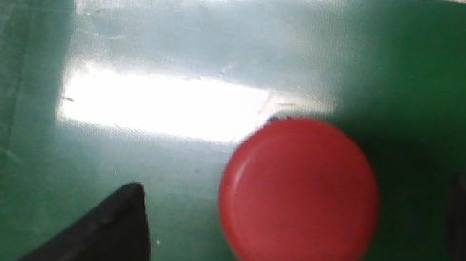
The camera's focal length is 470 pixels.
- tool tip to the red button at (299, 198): 0.006 m
